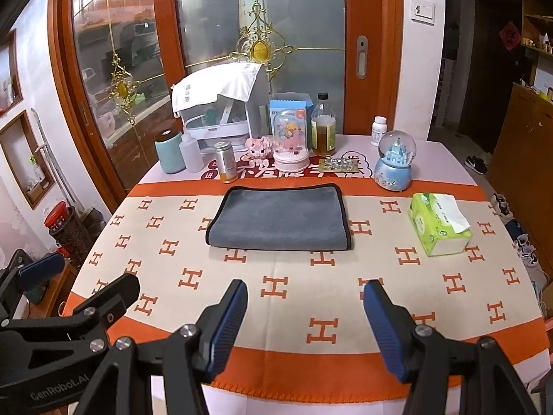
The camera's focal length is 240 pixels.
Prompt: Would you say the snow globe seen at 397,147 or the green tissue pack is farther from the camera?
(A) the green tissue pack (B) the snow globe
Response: B

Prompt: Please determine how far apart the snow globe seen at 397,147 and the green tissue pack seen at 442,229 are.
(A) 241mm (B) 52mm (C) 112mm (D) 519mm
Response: A

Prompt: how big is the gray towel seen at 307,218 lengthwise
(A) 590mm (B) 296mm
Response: B

